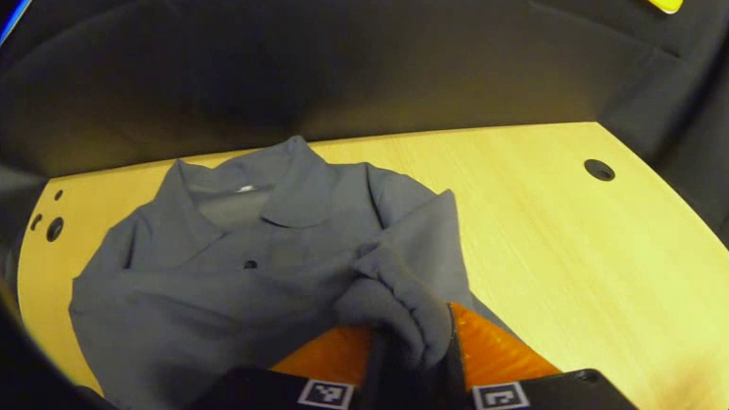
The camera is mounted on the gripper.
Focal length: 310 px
Along the viewing direction, how far away is the grey shirt at <216, 280>?
(a) 5.8 cm (b) 24.4 cm (c) 11.9 cm (d) 50.2 cm
=> (b)
The surface at <380, 318> or the wooden table at <602, 261>: which one is nearer the camera?
(a) the wooden table at <602, 261> (b) the surface at <380, 318>
=> (b)
What is the distance between the camera and the surface at <230, 344>?
(a) 20.9 cm (b) 44.2 cm
=> (a)
Say the depth of the surface at <566, 13>.
(a) 81.2 cm (b) 162.9 cm (c) 20.2 cm (d) 40.5 cm
=> (c)
Looking at this photo, what's the depth of the surface at <458, 57>?
(a) 17.7 cm (b) 26.6 cm
=> (b)
How far back from the lens is the surface at <258, 355>?
(a) 6.0 cm (b) 20.1 cm (c) 13.5 cm (d) 9.0 cm
=> (b)
Depth to the surface at <454, 132>, please.
(a) 78.5 cm (b) 38.9 cm
=> (b)
